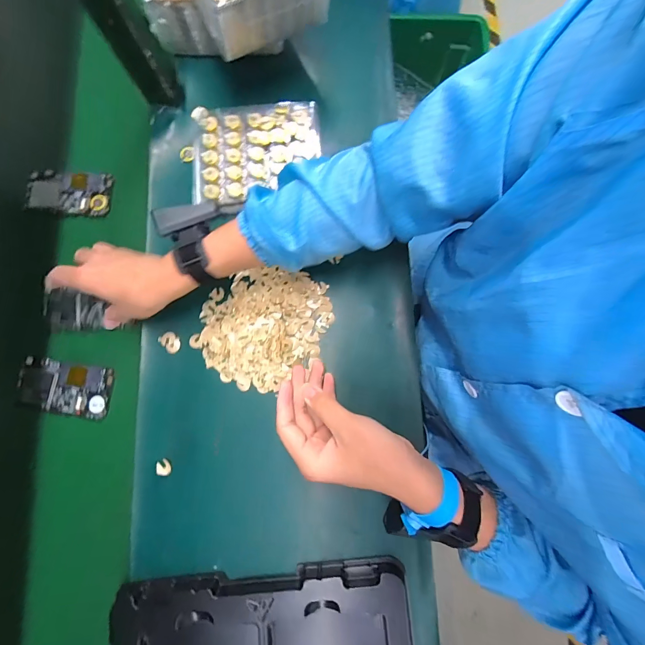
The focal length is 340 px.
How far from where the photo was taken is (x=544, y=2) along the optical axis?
4.582 ft

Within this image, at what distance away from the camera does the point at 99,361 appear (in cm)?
47.0

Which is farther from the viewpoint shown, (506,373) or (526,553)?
(526,553)

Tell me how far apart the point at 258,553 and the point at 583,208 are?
0.468m

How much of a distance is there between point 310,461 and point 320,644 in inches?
9.82

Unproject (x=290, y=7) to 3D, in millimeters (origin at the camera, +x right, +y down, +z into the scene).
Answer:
(-38, -377, 409)

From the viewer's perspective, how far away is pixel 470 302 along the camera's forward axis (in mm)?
322

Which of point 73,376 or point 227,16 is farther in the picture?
point 73,376

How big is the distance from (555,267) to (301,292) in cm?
29.0

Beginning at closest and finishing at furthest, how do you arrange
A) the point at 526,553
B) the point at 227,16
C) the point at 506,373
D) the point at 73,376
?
the point at 506,373 → the point at 526,553 → the point at 227,16 → the point at 73,376

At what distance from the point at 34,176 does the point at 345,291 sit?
48.9cm

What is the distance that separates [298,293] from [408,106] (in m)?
0.597

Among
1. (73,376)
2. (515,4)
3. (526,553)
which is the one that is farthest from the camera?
(515,4)

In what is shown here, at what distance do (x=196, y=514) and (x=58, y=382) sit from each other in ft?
0.822

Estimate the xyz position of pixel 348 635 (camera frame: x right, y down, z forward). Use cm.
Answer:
(2.9, 34.9, 38.0)

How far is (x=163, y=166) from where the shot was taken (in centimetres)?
48.8

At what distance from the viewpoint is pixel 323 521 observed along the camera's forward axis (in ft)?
1.405

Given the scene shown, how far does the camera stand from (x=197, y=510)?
0.417m

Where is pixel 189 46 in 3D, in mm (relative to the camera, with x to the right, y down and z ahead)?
(-197, -409, 505)

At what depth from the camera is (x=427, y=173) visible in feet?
0.914

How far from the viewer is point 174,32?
485mm

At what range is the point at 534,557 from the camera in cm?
30.3
